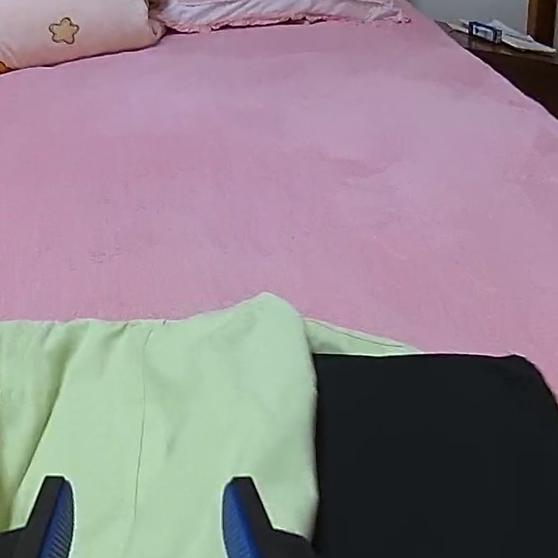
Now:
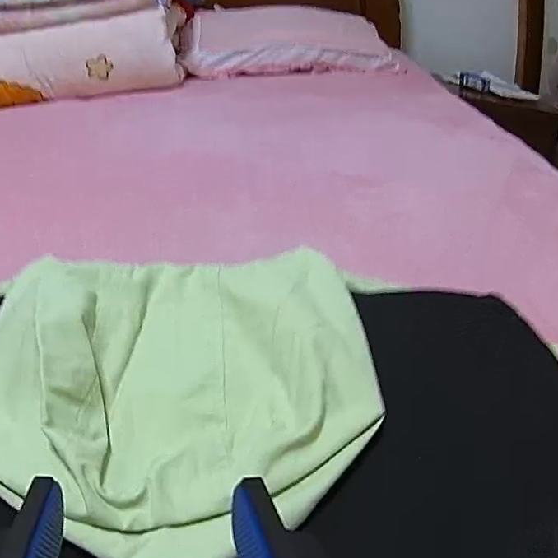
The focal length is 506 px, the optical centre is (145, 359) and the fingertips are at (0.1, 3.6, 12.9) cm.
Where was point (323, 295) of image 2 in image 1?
[276, 358]
